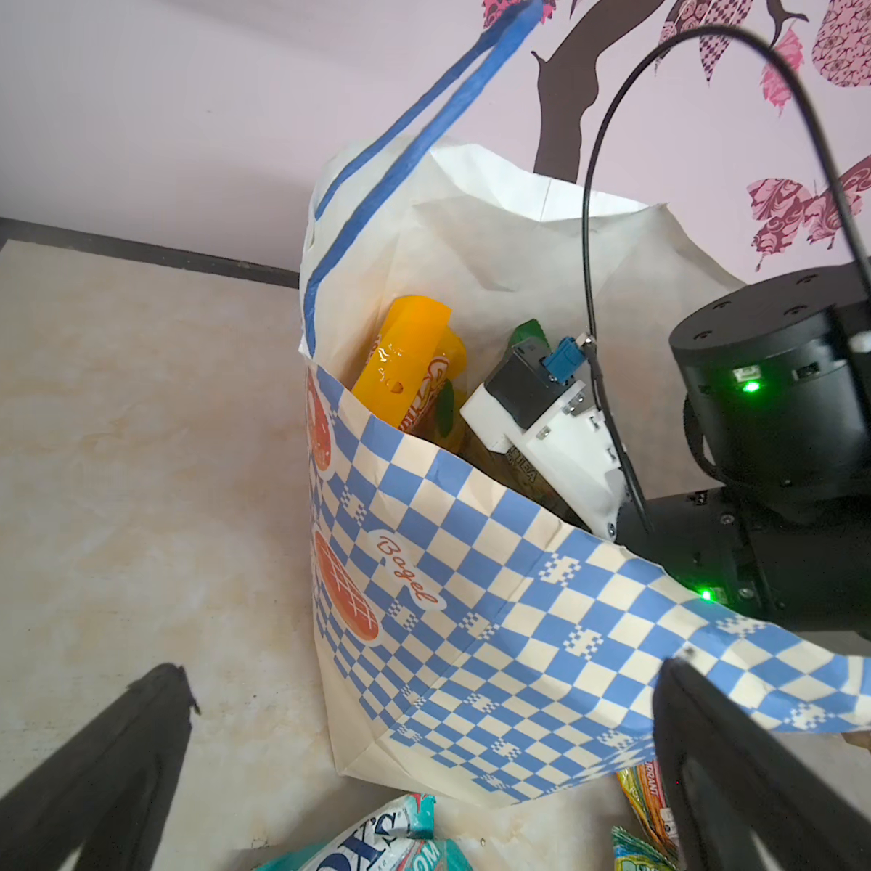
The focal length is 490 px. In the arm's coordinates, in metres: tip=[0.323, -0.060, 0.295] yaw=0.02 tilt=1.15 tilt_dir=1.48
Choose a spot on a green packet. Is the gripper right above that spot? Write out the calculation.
Green packet: pixel (390, 842)
Where the gripper would land: (300, 790)
Error right in the image ≈ 0.052 m
Error up in the image ≈ -0.024 m
Image right, in the arm's axes = (cos(yaw), sin(yaw)) = (cos(0.02), sin(0.02)) = (1.000, 0.020)
Image up, in the arm's axes = (-sin(yaw), cos(yaw)) = (-0.020, 1.000)
Move = error right · image right + error up · image up = 0.052 · (1.000, 0.020) + (-0.024) · (-0.020, 1.000) = (0.052, -0.023) m
Goal = tip + move = (0.323, -0.060) + (0.052, -0.023) = (0.375, -0.083) m
Distance to move = √(0.052² + (-0.023)²) = 0.057 m
Lined up (within 0.02 m)? 0.057 ≥ 0.02, so no
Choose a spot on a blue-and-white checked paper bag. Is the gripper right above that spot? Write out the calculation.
Blue-and-white checked paper bag: pixel (497, 630)
Where the gripper would land: (300, 790)
Error right in the image ≈ 0.039 m
Error up in the image ≈ 0.026 m
Image right, in the arm's axes = (cos(yaw), sin(yaw)) = (cos(0.02), sin(0.02)) = (1.000, 0.020)
Image up, in the arm's axes = (-sin(yaw), cos(yaw)) = (-0.020, 1.000)
Move = error right · image right + error up · image up = 0.039 · (1.000, 0.020) + 0.026 · (-0.020, 1.000) = (0.038, 0.027) m
Goal = tip + move = (0.323, -0.060) + (0.038, 0.027) = (0.361, -0.033) m
Distance to move = √(0.038² + 0.027²) = 0.047 m
Lined up (within 0.02 m)? 0.047 ≥ 0.02, so no
